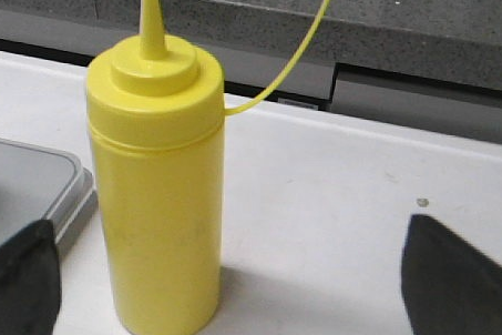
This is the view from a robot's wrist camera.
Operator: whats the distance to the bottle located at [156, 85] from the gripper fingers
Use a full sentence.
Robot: Measured at the fingertips, my distance to the bottle located at [156, 85] is 116 millimeters.
